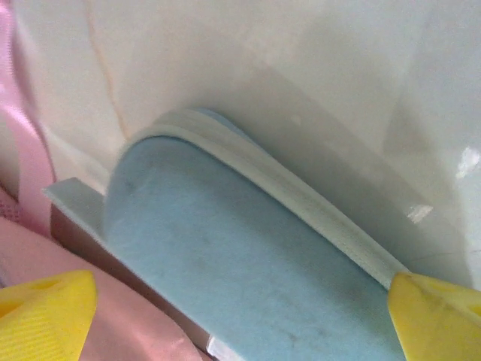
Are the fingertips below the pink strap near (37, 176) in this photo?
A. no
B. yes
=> B.
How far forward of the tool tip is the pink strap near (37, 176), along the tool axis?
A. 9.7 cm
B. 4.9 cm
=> A.
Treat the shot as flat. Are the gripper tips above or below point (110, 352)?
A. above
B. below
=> A.
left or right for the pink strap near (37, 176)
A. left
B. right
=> A.
